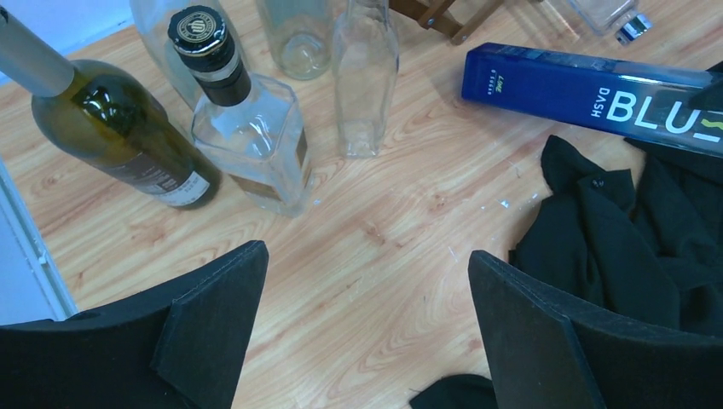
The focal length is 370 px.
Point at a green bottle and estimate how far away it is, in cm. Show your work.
Pixel: (128, 128)
Edges: (76, 157), (123, 70)
Apparent span = sqrt((123 - 76)**2 + (157 - 70)**2) = 99 px
Actual span ~ 7.1 cm
Depth = focal length * actual span / apparent span = 370 * 7.1 / 99 = 26.5 cm
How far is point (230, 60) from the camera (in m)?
0.194
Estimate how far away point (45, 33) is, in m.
0.464
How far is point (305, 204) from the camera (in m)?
0.436
